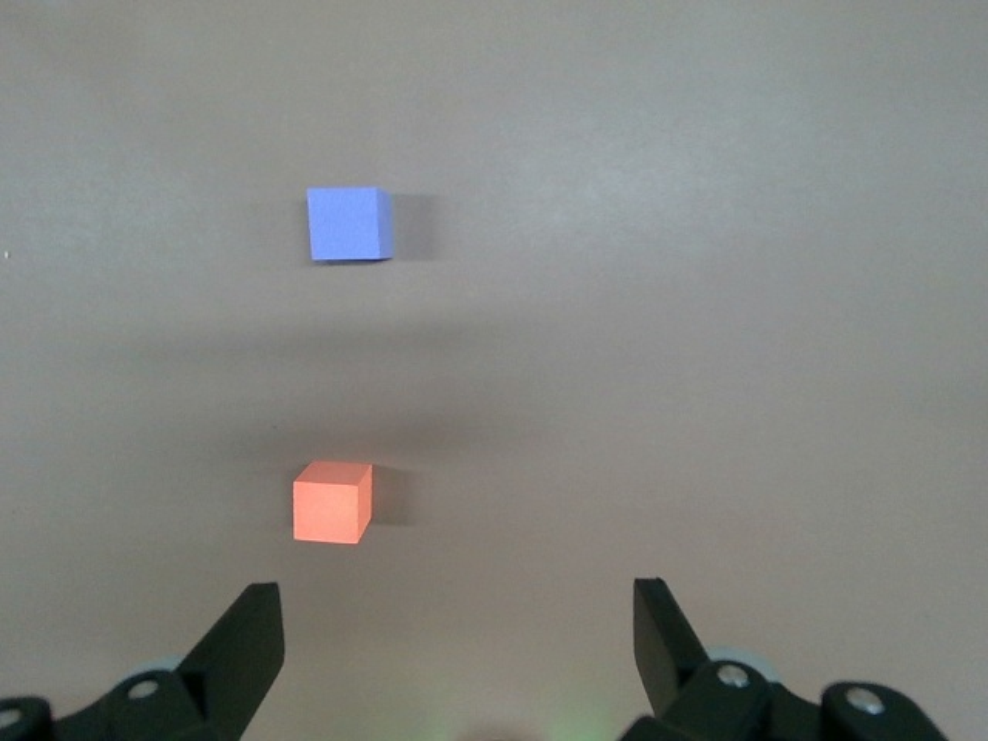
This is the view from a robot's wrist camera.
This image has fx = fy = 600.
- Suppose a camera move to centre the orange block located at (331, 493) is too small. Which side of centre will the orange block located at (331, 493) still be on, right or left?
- Left.
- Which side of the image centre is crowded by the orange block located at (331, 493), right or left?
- Left.
